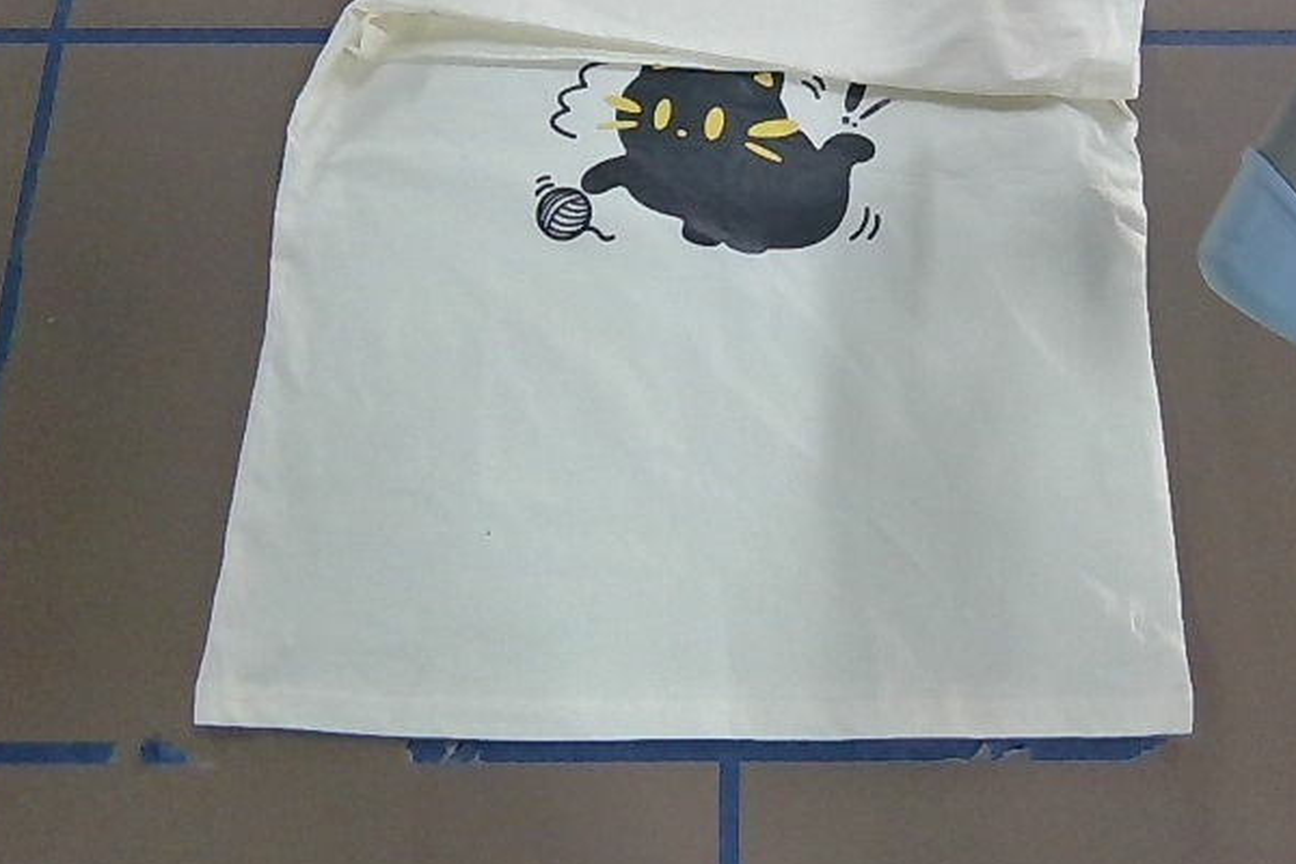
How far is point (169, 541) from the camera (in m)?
0.791
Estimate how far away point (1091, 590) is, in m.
0.785
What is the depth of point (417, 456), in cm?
80.5
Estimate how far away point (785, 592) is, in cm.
78.5
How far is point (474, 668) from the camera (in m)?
0.767
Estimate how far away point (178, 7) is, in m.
0.899
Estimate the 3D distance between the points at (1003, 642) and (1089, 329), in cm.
17.6
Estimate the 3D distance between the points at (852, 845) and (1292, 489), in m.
0.296
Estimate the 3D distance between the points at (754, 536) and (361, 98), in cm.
34.2
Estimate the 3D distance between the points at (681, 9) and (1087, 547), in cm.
38.4
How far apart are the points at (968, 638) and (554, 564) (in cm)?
21.8
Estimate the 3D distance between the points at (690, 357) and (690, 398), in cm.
2.3
